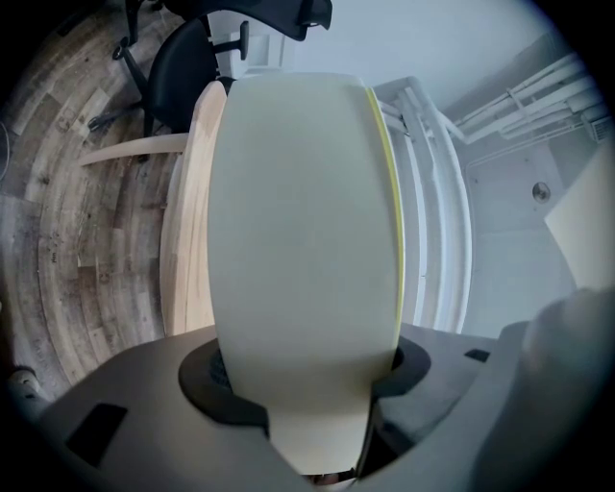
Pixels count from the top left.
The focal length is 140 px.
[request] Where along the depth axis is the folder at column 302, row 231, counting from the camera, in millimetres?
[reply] 58 mm
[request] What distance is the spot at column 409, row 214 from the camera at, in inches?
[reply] 43.4 in
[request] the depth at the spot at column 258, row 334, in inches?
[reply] 2.3 in
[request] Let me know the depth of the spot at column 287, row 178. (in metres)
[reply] 0.057 m
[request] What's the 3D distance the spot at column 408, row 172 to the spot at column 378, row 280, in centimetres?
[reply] 152.2 cm
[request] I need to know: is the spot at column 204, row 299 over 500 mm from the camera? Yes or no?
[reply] No
